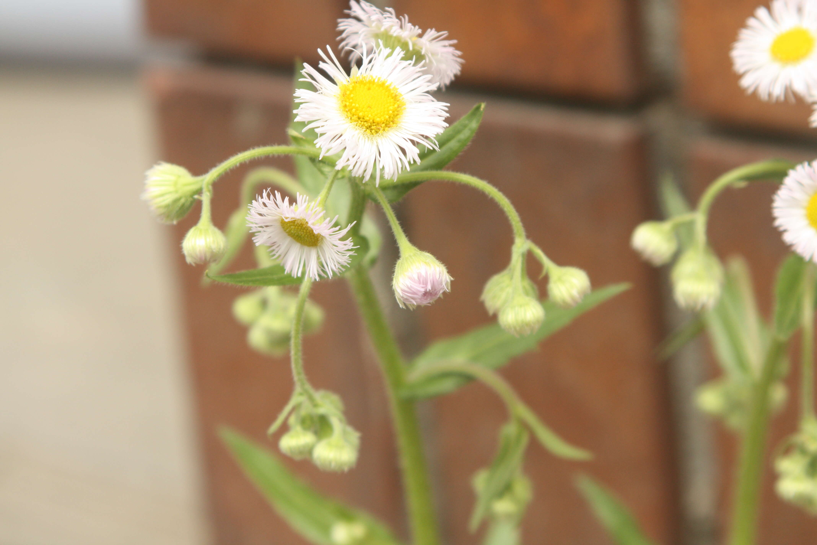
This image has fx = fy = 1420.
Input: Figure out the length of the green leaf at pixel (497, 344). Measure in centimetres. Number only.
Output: 4.0
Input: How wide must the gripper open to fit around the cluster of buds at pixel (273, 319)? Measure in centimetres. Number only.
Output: 1.5
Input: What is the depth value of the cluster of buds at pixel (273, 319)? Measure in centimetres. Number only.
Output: 23.5
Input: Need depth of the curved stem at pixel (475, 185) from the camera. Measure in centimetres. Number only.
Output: 19.8
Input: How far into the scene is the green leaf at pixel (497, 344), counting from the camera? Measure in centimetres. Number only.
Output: 23.2
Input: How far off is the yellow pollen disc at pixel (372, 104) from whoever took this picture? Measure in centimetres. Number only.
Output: 18.8
